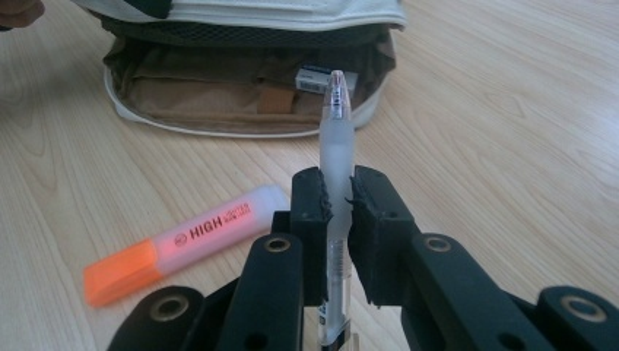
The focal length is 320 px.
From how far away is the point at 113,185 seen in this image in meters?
0.217

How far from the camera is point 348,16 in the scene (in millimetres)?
179

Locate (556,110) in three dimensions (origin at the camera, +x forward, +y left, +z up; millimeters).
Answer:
(222, -175, 45)

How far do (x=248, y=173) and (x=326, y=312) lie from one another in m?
0.141

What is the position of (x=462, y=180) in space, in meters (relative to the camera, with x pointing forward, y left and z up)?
(0.199, -0.096, -0.004)

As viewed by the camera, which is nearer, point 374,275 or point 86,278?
point 374,275

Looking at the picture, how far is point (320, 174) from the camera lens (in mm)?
88

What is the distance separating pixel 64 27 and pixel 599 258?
18.88 inches

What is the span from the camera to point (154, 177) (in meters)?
0.218

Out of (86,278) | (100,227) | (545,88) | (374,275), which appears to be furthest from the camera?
(545,88)

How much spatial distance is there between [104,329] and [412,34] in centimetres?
30.6

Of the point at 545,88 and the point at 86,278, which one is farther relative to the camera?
the point at 545,88

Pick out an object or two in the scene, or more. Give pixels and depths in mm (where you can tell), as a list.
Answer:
- orange highlighter (183,244): 177 mm
- clear frosted pen (335,146)
- small white eraser (326,78)

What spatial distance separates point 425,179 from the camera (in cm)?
20.2

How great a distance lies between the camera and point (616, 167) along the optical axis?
0.195 m

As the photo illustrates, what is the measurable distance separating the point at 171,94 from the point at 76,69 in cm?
11.6

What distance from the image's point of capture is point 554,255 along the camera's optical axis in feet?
0.562

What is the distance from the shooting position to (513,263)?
17.1cm
